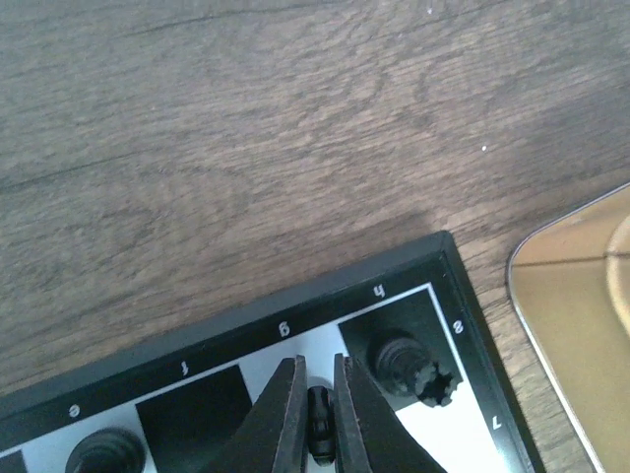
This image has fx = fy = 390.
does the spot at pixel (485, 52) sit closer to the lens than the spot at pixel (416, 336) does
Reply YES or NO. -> NO.
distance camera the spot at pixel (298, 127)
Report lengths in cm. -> About 14.3 cm.
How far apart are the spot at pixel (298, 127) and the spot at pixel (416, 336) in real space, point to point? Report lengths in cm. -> About 8.4 cm.
